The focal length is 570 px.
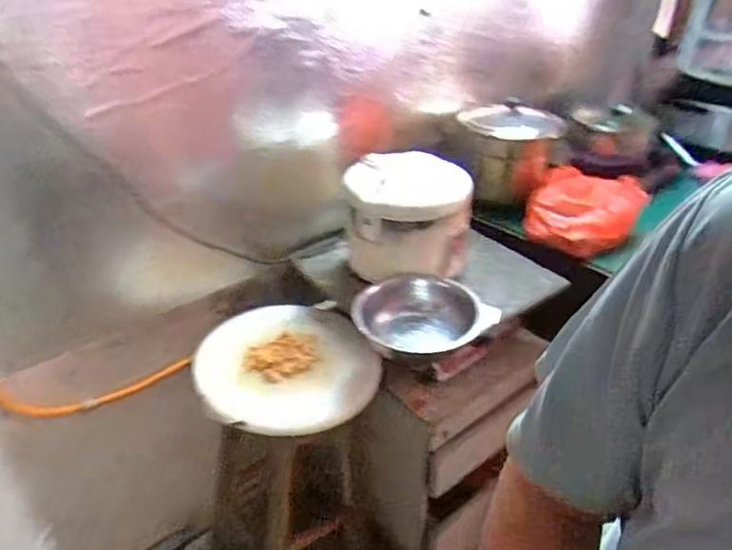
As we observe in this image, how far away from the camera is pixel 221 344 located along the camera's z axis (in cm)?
121.7

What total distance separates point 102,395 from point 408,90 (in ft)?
3.803

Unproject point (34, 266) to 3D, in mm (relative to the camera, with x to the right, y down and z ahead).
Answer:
(-634, -15, 1086)

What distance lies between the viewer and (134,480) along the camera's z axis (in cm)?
134.1

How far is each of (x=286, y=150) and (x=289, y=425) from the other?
70.4 cm

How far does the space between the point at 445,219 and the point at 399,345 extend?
0.928 ft

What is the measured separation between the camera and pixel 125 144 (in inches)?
55.36

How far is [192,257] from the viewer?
1260 millimetres

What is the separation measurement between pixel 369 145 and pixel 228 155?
38.2 centimetres

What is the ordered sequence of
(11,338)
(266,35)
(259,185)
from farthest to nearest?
(259,185) > (266,35) > (11,338)

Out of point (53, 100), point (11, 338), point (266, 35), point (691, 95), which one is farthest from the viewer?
point (691, 95)

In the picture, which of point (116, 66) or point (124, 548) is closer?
point (116, 66)

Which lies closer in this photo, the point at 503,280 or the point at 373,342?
the point at 373,342

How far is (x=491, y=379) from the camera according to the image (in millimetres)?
1281

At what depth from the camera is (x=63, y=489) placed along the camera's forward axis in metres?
1.256

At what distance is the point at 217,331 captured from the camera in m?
1.258

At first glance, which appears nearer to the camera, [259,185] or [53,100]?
[53,100]

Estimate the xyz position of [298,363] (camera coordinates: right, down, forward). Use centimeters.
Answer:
(-14.4, 18.8, 119.9)

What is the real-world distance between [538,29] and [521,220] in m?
1.414

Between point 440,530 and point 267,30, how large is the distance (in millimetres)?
1266

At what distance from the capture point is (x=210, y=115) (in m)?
1.348

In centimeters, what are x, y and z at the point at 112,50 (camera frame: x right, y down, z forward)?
(-51.5, -45.5, 115.4)

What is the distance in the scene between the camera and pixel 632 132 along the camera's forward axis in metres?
1.761
